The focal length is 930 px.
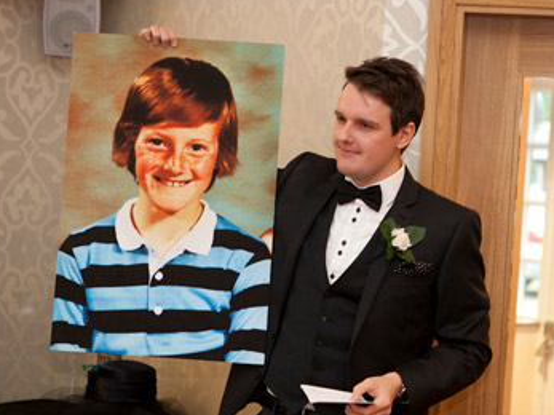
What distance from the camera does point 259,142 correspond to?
2269mm

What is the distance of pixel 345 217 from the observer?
223 centimetres

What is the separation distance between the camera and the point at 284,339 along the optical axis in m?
2.22

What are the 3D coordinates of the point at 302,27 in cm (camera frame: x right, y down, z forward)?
(8, -59, 303)

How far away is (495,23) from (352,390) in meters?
1.21

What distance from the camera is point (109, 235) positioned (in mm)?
2269

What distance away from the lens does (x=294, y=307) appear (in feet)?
7.28

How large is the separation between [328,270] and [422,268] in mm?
222

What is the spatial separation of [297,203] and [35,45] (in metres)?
2.02

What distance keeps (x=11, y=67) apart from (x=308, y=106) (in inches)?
57.8

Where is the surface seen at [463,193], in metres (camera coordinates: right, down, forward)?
(0.55, -0.04, 2.71)

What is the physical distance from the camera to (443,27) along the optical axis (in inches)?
103

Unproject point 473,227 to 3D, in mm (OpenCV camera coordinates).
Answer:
(471, 48, 2203)

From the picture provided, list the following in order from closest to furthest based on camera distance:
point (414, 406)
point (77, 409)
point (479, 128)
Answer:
point (414, 406) < point (479, 128) < point (77, 409)

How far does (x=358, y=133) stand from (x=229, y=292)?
49 centimetres

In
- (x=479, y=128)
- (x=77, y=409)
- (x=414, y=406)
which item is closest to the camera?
(x=414, y=406)

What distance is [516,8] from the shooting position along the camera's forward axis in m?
2.59

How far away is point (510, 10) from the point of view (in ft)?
8.50

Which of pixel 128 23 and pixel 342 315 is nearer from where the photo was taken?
pixel 342 315

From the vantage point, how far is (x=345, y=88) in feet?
7.20

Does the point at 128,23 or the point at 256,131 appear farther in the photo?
the point at 128,23

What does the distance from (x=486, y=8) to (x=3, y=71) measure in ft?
6.92
